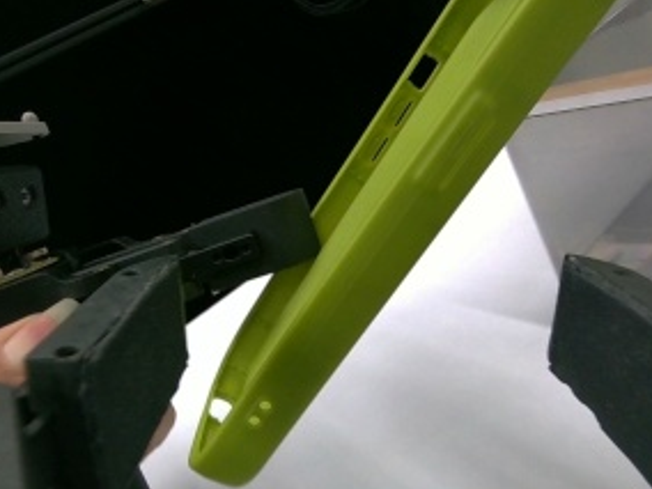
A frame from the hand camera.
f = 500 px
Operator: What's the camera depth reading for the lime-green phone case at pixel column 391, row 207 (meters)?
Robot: ~0.124 m.
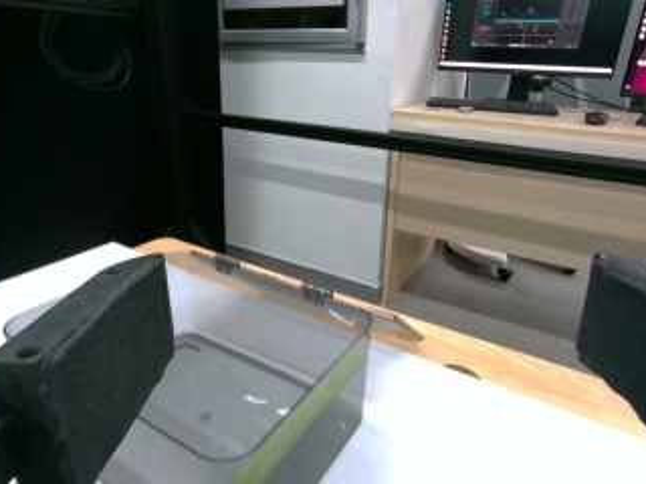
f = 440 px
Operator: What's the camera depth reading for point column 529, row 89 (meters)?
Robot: ~1.625 m.
